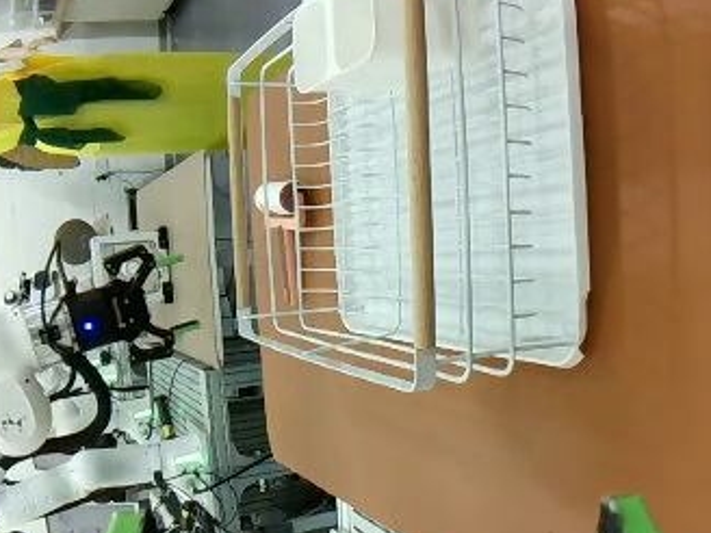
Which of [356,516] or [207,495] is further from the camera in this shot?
[207,495]

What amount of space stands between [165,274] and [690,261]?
2170mm

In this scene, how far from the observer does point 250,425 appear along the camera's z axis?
218.1 centimetres

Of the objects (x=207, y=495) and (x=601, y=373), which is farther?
(x=207, y=495)

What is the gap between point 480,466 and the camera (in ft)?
2.282

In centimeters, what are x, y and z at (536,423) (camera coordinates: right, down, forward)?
(14.7, 12.7, 61.8)

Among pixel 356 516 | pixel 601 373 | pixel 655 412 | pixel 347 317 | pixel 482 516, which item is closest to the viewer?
pixel 655 412

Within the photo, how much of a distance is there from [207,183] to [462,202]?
5.021 ft

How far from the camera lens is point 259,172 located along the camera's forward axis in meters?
1.221

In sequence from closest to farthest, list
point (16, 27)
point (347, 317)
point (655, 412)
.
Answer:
1. point (655, 412)
2. point (347, 317)
3. point (16, 27)

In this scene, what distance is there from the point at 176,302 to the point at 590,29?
6.512 ft

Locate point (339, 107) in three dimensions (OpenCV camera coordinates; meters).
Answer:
(-0.020, -0.191, 0.927)

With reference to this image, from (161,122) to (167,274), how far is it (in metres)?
0.483

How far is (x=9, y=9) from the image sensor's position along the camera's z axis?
12.462 feet

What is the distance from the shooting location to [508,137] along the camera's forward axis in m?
0.627

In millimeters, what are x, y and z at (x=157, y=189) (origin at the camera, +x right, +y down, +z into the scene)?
(-660, -262, 2558)

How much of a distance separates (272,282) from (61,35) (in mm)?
3683

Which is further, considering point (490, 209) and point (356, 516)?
point (356, 516)

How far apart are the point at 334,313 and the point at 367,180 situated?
0.612 feet

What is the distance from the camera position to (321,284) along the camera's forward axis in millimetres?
1014

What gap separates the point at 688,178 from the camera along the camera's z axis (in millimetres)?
463

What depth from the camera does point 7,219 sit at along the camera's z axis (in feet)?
12.549

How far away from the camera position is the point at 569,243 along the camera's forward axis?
1.864ft
